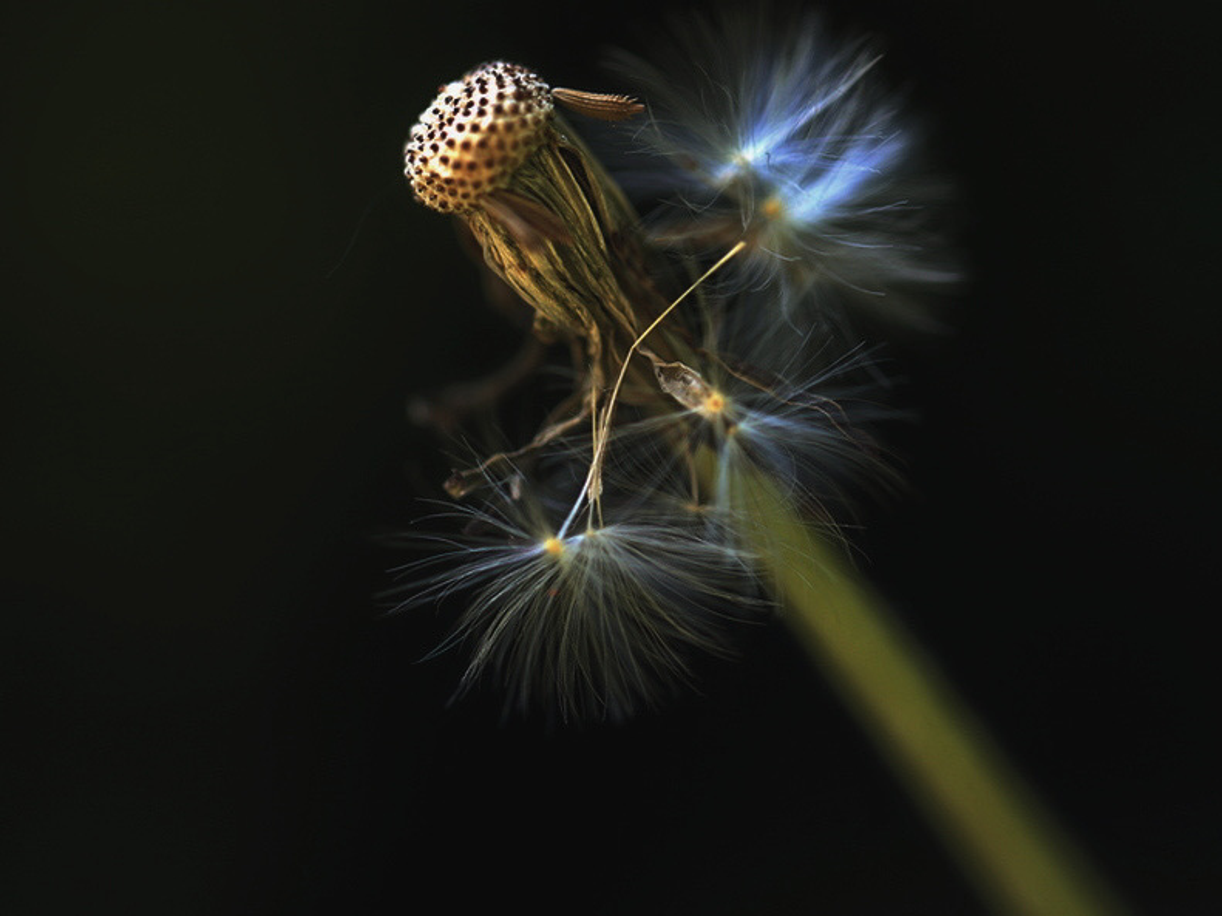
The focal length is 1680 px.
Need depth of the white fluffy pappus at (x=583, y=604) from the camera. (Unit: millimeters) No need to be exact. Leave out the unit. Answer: 62
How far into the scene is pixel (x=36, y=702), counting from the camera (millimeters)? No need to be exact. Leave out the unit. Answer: 81
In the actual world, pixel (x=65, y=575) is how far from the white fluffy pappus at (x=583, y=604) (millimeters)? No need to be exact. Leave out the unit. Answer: 32
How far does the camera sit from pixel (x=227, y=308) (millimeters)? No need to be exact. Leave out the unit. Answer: 82
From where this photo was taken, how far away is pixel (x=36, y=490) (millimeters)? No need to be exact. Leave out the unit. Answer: 81
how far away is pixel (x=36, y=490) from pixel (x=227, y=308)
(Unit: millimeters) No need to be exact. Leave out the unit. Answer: 13
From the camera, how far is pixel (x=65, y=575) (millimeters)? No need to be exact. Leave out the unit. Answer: 82
